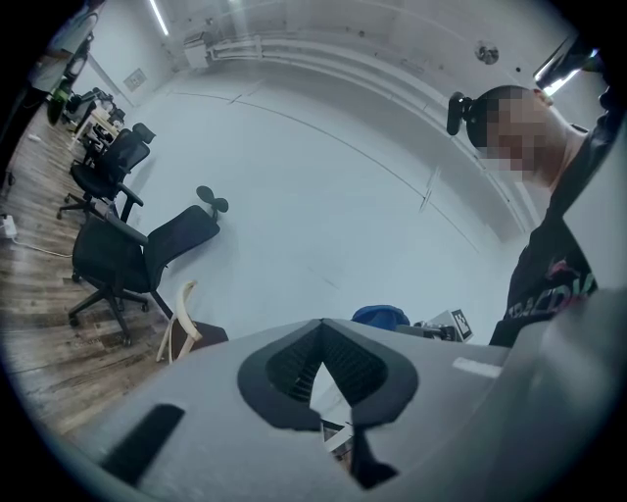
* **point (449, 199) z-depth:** 108.9 cm
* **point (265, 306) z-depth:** 93.1 cm
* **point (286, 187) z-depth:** 105.8 cm
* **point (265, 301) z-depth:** 93.6 cm
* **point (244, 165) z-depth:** 109.0 cm
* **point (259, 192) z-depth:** 105.1 cm
